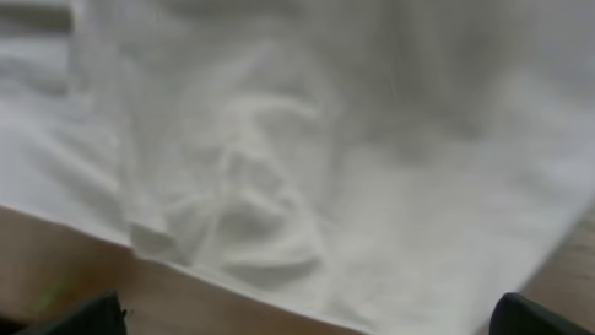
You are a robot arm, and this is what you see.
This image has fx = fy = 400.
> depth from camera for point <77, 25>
169 millimeters
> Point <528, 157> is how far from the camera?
150 millimeters
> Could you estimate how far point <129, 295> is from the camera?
262 millimeters
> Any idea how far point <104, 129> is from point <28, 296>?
182 millimeters
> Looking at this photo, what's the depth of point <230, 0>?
148 millimeters
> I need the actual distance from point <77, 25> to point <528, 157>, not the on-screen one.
191 millimeters
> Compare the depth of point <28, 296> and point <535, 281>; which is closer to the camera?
point <535, 281>
